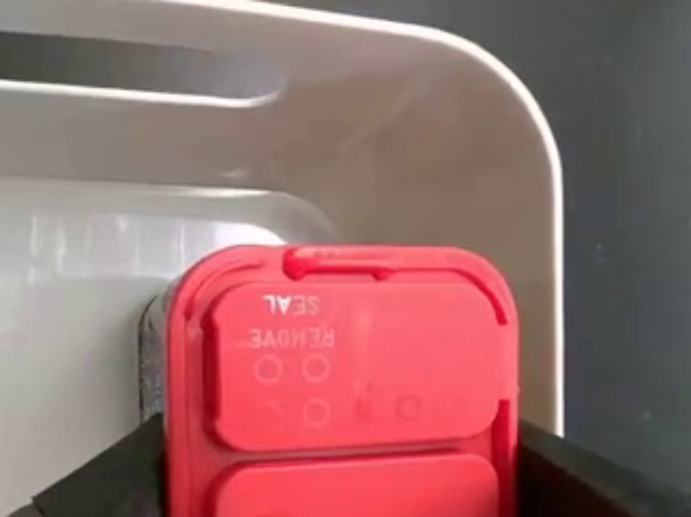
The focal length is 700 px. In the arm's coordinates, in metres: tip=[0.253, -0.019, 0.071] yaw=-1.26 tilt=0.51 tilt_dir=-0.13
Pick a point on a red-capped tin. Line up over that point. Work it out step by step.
Red-capped tin: at (346, 470)
Where the gripper would land: (353, 446)
Error right in the image ≈ -0.008 m
Error up in the image ≈ -0.002 m
Image right, in the arm's axes = (cos(yaw), sin(yaw)) = (cos(-1.26), sin(-1.26)) = (0.306, -0.952)
Image up, in the arm's axes = (-sin(yaw), cos(yaw)) = (0.952, 0.306)
Move = error right × image right + error up × image up = -0.008 × (0.306, -0.952) + (-0.002) × (0.952, 0.306) = (-0.004, 0.007) m
Goal = tip + move = (0.253, -0.019) + (-0.004, 0.007) = (0.249, -0.012) m
Distance to move = √((-0.004)² + 0.007²) = 0.008 m
Lined up before the move (within 0.02 m)? 0.008 < 0.02, so yes
